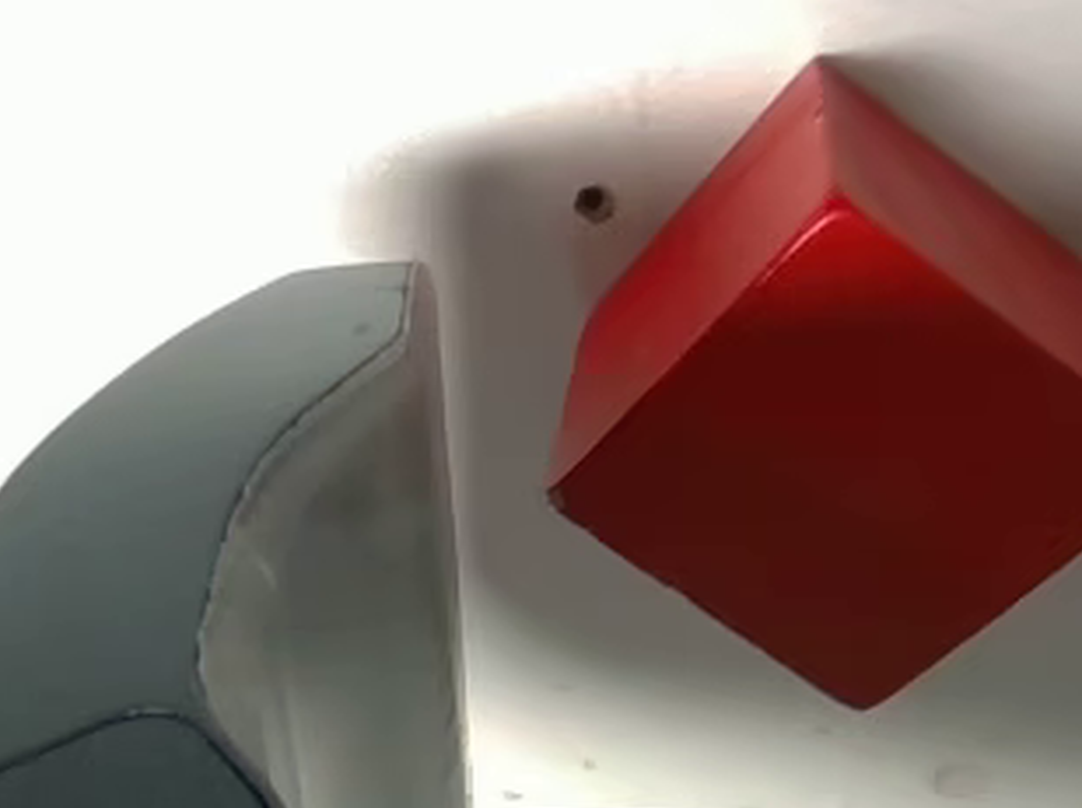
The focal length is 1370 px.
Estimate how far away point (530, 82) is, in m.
0.150
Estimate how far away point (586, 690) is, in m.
0.193
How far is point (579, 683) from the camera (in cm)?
19.2
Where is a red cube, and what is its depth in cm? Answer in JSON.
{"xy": [863, 404], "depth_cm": 11.7}
